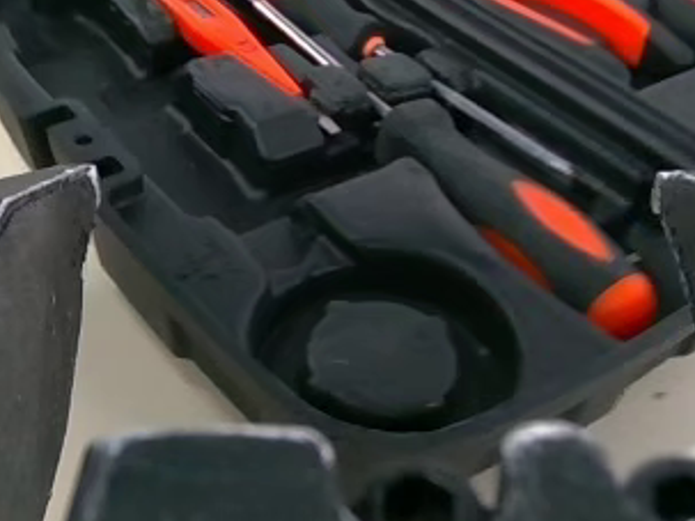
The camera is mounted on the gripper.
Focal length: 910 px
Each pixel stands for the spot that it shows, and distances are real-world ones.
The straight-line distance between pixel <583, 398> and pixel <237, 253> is 0.084 metres.
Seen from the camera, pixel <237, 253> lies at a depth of 0.215 metres.
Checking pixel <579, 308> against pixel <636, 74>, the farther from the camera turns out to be pixel <636, 74>.
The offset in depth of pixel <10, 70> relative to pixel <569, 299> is 0.038 metres.
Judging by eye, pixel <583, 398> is 0.194 metres from the camera.
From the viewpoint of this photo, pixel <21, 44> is 0.300 metres away.
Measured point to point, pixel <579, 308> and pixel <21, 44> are 0.204 metres apart.
